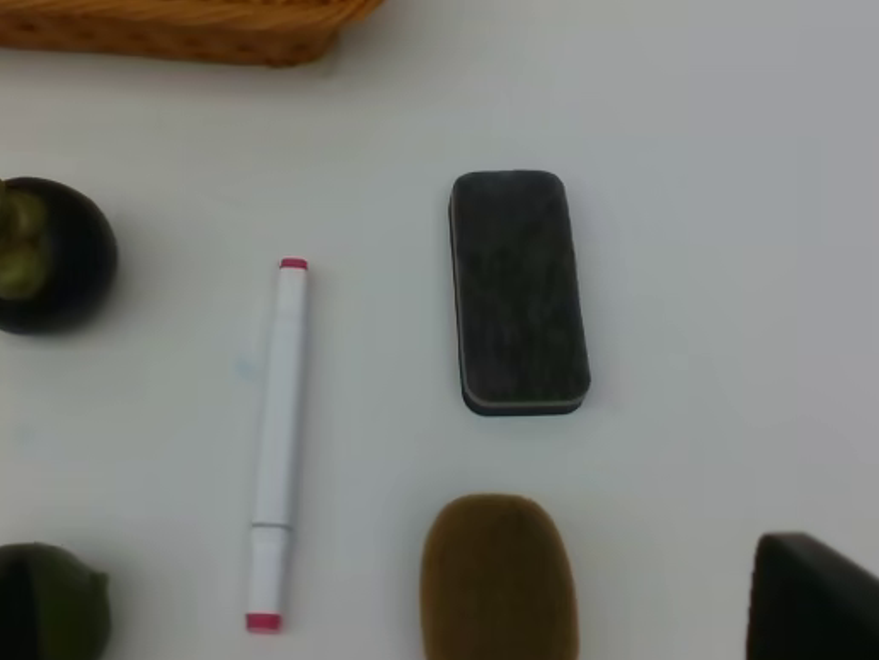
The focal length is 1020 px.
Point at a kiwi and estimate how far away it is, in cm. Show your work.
Position in the image: (498, 606)
Endpoints: (420, 614), (577, 605)
Size in pixels = sqrt((577 - 420)^2 + (614 - 605)^2) = 157 px
Real size: about 5.3 cm
Distance from the camera = focal length * real size / size in pixels = 1020 * 5.3 / 157 = 34.4 cm
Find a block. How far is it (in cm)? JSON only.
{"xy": [515, 289], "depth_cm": 42.2}
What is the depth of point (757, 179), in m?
0.47
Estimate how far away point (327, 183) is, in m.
0.46
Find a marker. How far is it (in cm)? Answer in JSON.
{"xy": [273, 439], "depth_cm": 40.1}
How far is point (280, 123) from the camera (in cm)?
47.4
